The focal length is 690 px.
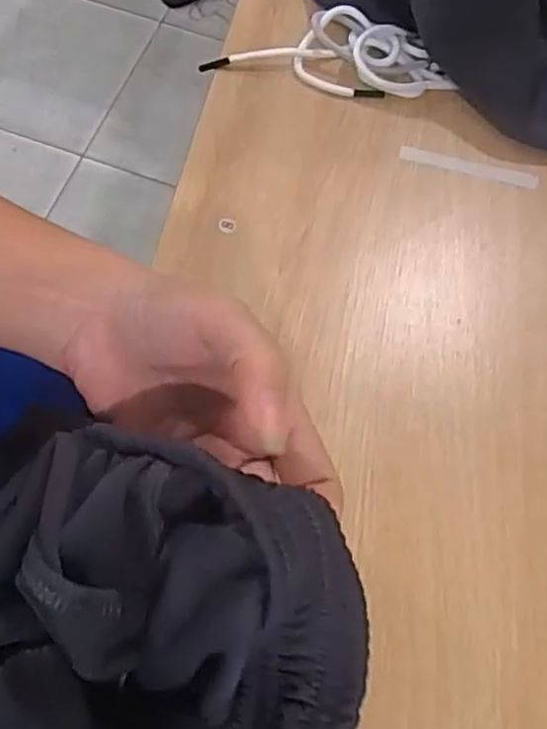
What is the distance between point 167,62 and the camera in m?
1.363

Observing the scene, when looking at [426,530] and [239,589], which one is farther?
[426,530]

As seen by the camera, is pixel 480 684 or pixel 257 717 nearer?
pixel 257 717

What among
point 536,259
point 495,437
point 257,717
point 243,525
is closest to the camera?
point 243,525

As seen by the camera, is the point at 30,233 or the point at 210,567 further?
the point at 30,233

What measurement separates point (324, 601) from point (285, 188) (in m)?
0.280

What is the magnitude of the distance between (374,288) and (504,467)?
0.124 metres

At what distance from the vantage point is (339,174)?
456 millimetres

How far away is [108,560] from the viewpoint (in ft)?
0.851

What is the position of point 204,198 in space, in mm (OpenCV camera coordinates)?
(-46, -110, 437)

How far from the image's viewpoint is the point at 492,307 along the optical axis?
0.436m

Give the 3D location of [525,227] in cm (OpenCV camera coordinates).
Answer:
(17.0, -9.4, 45.7)

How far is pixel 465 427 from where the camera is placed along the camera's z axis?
406 millimetres

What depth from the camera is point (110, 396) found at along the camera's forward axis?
28.8cm

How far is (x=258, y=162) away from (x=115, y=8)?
1.239 metres

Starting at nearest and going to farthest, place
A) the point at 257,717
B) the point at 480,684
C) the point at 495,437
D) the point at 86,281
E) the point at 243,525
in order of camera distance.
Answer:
the point at 243,525, the point at 257,717, the point at 86,281, the point at 480,684, the point at 495,437

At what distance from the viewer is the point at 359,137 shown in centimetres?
46.8

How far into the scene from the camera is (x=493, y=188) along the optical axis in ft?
1.528

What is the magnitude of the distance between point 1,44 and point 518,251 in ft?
4.333

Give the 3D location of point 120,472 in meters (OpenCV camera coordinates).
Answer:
(-0.053, 0.035, 0.250)

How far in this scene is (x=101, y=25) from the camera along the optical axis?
4.616 feet

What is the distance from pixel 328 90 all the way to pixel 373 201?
3.81 inches
